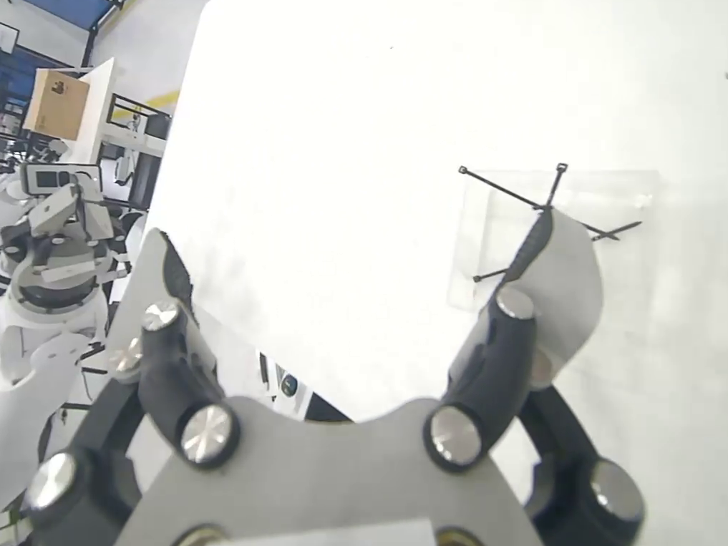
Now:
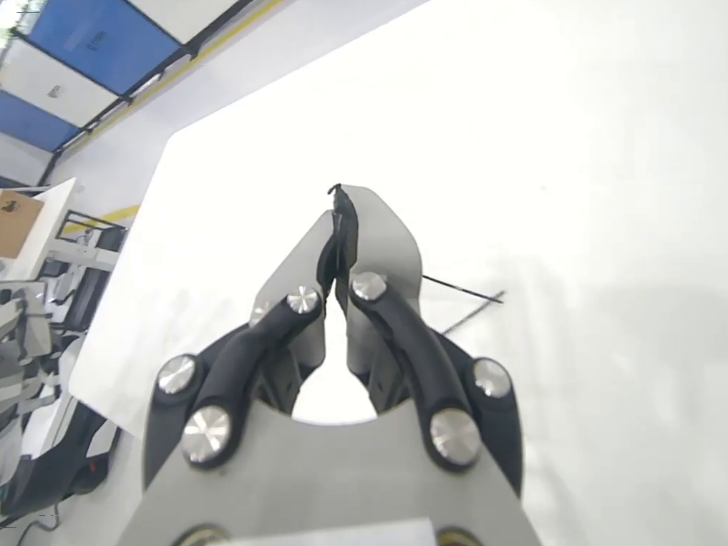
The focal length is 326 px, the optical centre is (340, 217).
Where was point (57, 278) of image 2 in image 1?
[116, 161]
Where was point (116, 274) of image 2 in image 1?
[165, 162]
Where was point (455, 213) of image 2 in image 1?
[572, 110]
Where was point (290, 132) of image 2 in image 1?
out of view
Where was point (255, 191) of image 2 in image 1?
[305, 75]
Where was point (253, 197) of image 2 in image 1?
[303, 82]
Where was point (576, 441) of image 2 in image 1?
[684, 390]
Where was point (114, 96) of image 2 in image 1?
out of view
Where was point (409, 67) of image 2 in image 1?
out of view
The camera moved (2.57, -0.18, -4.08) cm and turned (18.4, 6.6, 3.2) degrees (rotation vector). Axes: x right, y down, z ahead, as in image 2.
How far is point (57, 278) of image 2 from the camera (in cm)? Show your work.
Same point in image 1: (116, 161)
Lens distortion: too large to triangulate
Estimated depth ≈ 229.4 cm
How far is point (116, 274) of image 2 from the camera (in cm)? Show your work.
Same point in image 1: (165, 162)
Lens distortion: small
With the camera's turn undone = (165, 162) rotated by (-18.4, -6.6, -3.2) degrees = (112, 279)
Parallax in y = 279 - 274 = 5 px, too small to triangulate
Estimated depth ≈ 67.6 cm
